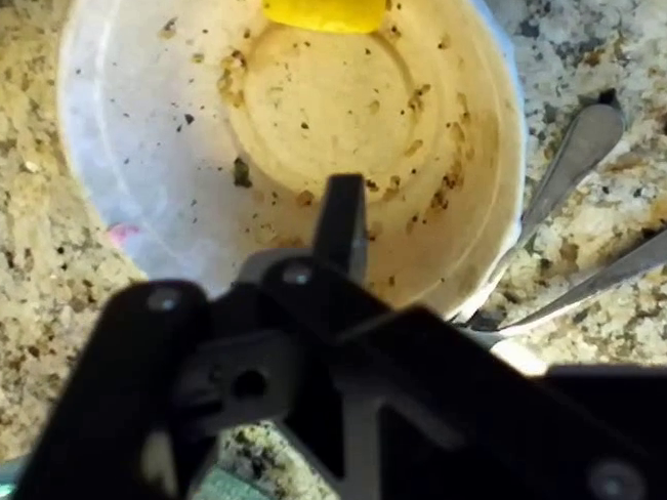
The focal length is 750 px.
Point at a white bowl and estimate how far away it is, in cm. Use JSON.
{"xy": [202, 88], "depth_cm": 36.5}
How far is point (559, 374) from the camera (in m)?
0.096
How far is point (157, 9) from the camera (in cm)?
32.7
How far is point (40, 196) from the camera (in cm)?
41.9
